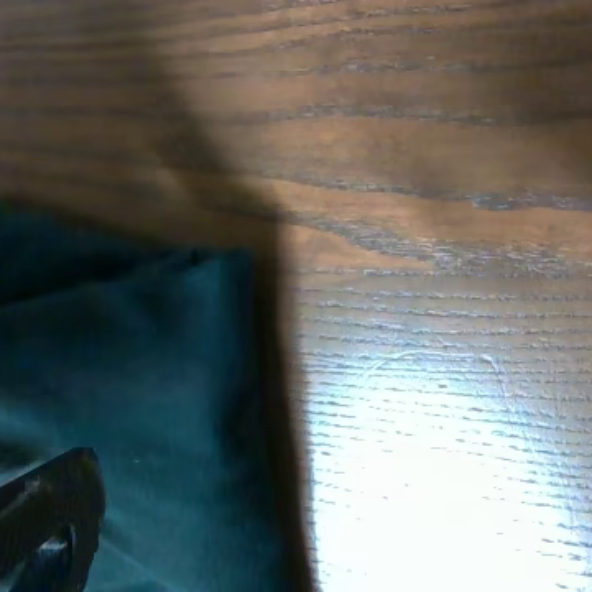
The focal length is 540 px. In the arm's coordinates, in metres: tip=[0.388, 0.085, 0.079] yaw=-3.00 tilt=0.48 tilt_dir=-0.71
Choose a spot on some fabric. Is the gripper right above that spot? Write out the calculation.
Fabric: at (94, 352)
Spot straight below the gripper: (448, 379)
Gap right in the picture ≈ -0.123 m
Gap up in the picture ≈ 0.005 m
Picture right, in the arm's axes = (cos(yaw), sin(yaw)) = (cos(-3.00), sin(-3.00)) = (-0.990, -0.141)
Picture up, in the arm's axes = (-sin(yaw), cos(yaw)) = (0.141, -0.990)
Move = gap right * picture right + gap up * picture up = -0.123 * (-0.990, -0.141) + 0.005 * (0.141, -0.990) = (0.122, 0.012) m
Target = tip + move = (0.388, 0.085) + (0.122, 0.012) = (0.510, 0.097) m
Distance to move = sqrt(0.122^2 + 0.012^2) = 0.123 m
Lined up (within 0.02 m)? 0.123 >= 0.02, so no
